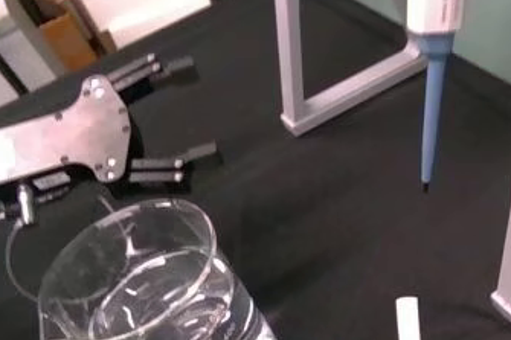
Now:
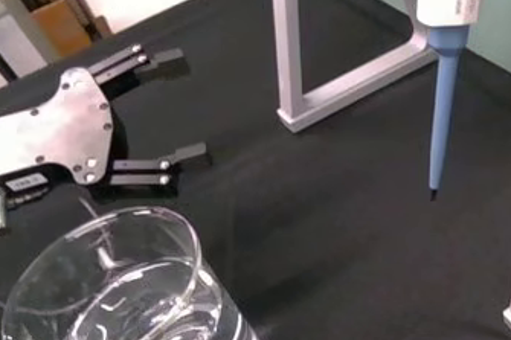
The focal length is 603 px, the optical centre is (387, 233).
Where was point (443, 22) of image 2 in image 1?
[430, 29]
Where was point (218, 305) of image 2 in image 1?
[231, 291]
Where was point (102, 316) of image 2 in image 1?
[127, 299]
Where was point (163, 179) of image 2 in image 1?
[178, 176]
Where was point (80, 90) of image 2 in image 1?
[99, 96]
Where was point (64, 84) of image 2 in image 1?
[85, 91]
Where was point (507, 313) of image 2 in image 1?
[494, 295]
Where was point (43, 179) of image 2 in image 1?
[67, 178]
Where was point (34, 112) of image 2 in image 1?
[58, 116]
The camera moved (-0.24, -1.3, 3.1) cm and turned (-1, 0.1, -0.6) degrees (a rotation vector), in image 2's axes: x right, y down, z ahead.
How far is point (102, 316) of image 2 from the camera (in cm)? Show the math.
Match in image 1: (127, 299)
Lens distortion: small
Without the rotation = (127, 299) rotated by (1, -0.1, 0.6) degrees = (126, 286)
Disparity in y = 286 - 316 = -30 px
Pixels from centre = 286 - 233 = 53 px
Depth = (focal length * move down - pixels from centre * move ahead) / disparity = (603 * (-1.3) - 53 * 3.1) / (-30) = (-783.9 - 164.3) / (-30) = -948.2 / (-30) = 31.6 cm
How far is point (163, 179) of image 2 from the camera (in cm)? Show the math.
Match in image 1: (178, 176)
Lens distortion: small
Without the rotation = (178, 176) rotated by (1, -0.1, 0.6) degrees = (177, 163)
Disparity in y = 163 - 179 = -16 px
Pixels from centre = 163 - 233 = -70 px
Depth = (focal length * move down - pixels from centre * move ahead) / disparity = (603 * (-1.3) - (-70) * 3.1) / (-16) = (-783.9 - (-217)) / (-16) = -566.9 / (-16) = 35.4 cm
